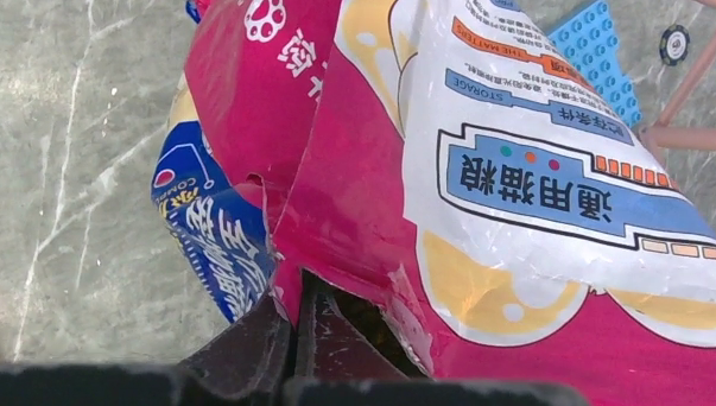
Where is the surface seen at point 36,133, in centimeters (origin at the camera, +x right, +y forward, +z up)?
(-21.1, 32.3, 4.6)

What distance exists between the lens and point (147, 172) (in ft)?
1.17

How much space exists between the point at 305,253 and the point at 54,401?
0.08 metres

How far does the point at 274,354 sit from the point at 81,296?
326 mm

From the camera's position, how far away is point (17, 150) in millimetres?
319

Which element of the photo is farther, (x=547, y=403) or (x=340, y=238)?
(x=340, y=238)

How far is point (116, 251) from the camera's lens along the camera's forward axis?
1.165 ft

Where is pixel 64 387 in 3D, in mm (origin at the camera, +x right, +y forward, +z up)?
(-20, 32, -12)

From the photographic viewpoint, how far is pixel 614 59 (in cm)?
48.9

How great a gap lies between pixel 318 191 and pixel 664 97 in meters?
0.56

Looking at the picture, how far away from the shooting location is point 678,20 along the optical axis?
1.775 feet

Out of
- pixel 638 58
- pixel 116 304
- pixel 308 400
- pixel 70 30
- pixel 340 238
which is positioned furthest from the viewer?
pixel 638 58

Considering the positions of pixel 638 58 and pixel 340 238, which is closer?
pixel 340 238

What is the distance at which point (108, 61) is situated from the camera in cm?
33.4

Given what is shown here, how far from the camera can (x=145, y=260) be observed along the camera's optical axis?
0.36 meters

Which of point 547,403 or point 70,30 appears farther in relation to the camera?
point 70,30

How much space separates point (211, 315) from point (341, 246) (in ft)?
1.01

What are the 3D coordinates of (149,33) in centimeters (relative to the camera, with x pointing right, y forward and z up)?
(-14.2, 34.1, 11.5)

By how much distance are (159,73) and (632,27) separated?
1.459 ft

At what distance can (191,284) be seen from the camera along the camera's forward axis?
38.1 centimetres

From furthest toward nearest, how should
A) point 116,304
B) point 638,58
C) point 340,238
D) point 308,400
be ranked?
point 638,58 → point 116,304 → point 340,238 → point 308,400

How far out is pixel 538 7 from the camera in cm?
46.7

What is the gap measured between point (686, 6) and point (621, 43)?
0.307 feet
